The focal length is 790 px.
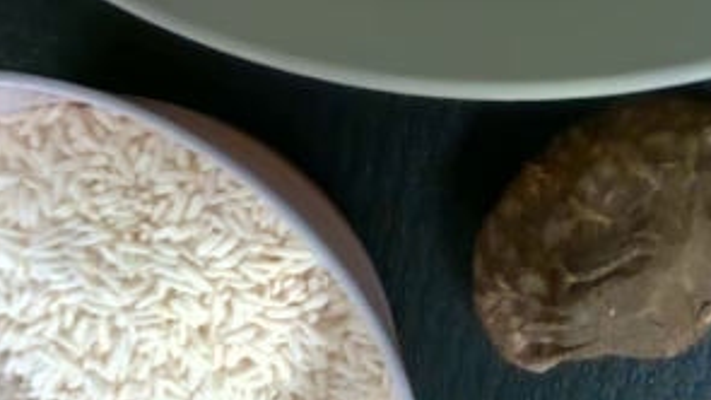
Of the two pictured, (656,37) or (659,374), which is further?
(659,374)

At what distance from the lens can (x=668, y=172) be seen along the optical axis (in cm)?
11.5

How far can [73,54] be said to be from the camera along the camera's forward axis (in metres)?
0.15

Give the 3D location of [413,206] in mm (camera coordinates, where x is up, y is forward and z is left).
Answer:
(-1, 149, -11)

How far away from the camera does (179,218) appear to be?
134mm

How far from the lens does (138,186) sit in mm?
133

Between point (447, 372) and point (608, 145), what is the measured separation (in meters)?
0.06

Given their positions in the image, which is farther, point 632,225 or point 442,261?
point 442,261

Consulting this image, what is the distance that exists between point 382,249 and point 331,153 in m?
0.02

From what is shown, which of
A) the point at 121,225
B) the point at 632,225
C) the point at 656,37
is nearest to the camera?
the point at 656,37

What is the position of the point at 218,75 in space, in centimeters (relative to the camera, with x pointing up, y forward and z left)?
(2.3, 15.0, 2.5)

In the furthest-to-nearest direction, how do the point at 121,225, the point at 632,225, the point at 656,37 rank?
the point at 121,225, the point at 632,225, the point at 656,37

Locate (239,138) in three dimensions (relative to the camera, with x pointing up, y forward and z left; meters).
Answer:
(0.011, 0.143, 0.020)

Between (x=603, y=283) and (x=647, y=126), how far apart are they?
26mm

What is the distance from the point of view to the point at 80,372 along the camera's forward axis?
0.487 ft

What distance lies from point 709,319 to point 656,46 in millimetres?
51

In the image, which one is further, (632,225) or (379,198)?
(379,198)

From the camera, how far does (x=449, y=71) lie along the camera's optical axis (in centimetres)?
9.2

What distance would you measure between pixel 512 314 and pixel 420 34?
5.4 cm

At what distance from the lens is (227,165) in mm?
101

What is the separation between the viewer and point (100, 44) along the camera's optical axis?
0.501ft

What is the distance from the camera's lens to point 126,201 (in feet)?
0.44
